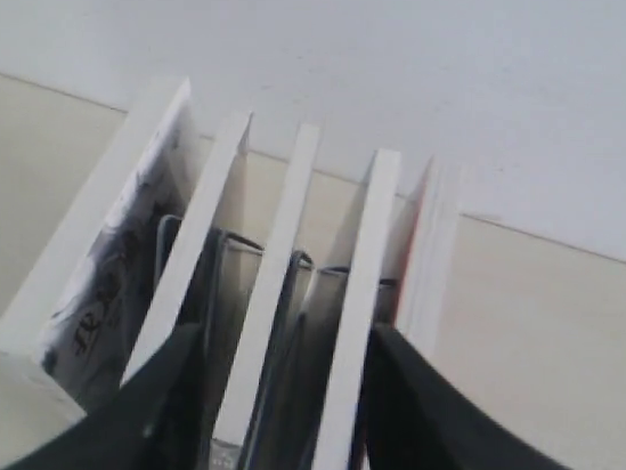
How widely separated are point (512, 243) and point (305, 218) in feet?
0.59

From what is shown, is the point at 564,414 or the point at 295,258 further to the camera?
the point at 564,414

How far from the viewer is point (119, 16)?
424 mm

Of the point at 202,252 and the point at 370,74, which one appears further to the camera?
the point at 370,74

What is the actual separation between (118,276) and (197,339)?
157 mm

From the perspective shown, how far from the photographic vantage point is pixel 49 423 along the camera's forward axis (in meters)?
0.38

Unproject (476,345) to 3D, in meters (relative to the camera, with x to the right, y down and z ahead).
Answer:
(0.125, 0.084, 0.441)

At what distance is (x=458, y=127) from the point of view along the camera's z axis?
1.365 feet

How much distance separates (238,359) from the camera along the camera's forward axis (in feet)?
0.67

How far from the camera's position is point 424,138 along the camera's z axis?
436mm

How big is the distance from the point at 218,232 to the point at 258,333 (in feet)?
0.20

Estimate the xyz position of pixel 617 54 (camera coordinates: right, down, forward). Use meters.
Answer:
(0.175, -0.104, 0.330)

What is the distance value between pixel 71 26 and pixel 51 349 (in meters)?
0.34

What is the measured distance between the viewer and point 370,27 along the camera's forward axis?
36.4 cm

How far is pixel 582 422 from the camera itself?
16.47 inches

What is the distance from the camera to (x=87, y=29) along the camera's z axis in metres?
0.45

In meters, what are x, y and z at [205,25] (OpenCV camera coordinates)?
(-0.079, -0.153, 0.406)

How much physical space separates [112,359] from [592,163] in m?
0.34

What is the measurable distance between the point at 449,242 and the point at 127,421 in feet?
0.58

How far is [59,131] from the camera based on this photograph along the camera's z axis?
0.51m

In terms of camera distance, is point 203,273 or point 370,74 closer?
point 203,273

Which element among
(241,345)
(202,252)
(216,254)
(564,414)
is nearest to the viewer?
(241,345)

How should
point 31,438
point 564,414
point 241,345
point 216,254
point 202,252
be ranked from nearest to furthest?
point 241,345 < point 202,252 < point 216,254 < point 31,438 < point 564,414
